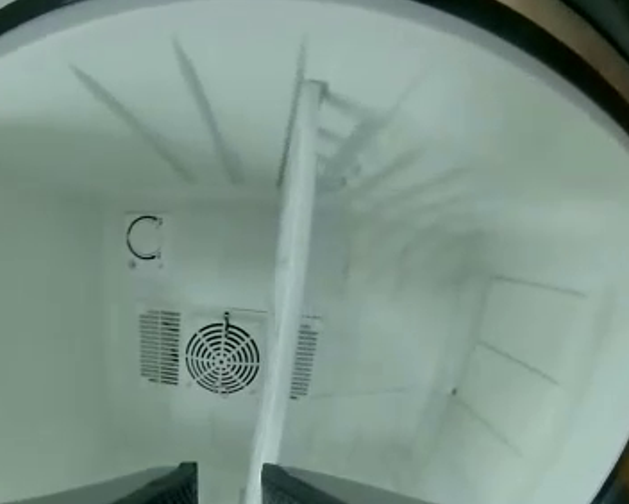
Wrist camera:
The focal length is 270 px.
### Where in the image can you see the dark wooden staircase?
No dark wooden staircase in this image

